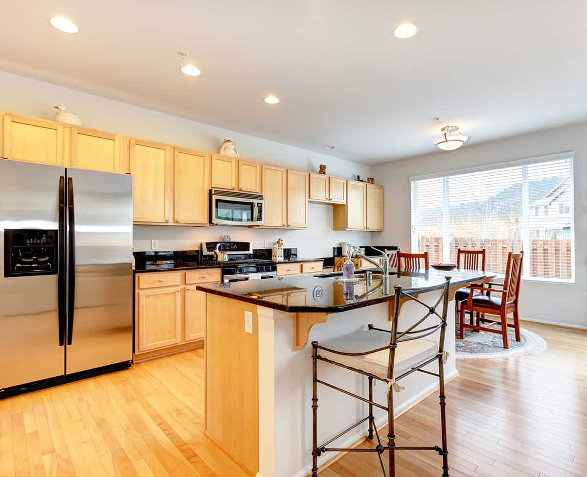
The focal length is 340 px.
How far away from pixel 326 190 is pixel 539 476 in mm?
4438

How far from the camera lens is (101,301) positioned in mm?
3014

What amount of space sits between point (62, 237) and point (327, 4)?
2.69 meters

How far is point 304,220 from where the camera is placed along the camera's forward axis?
5242 mm

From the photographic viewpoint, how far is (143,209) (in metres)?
3.54

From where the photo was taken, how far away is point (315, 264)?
511 centimetres

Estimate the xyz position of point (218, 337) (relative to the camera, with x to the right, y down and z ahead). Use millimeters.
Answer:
(-435, 578, 1958)

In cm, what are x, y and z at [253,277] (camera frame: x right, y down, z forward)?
(-50, 48, 417)

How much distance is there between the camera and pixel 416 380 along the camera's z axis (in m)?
2.53

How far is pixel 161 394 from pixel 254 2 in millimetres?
2898

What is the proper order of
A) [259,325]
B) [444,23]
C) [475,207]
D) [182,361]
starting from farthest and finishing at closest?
[475,207]
[182,361]
[444,23]
[259,325]

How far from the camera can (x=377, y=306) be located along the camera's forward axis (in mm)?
2232

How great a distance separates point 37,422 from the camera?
7.38 feet

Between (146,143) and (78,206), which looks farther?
(146,143)

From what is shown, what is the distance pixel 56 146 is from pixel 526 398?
4382 millimetres

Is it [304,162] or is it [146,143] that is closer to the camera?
[146,143]

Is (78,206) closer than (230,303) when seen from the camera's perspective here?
No

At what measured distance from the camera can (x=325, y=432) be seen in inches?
73.2

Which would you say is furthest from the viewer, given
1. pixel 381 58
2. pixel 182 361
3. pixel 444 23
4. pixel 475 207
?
pixel 475 207

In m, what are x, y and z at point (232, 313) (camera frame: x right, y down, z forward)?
(-0.34, 0.41, 1.86)

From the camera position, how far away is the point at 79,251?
2.89 metres

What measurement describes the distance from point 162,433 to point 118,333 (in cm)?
133

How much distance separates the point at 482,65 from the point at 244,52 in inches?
80.1
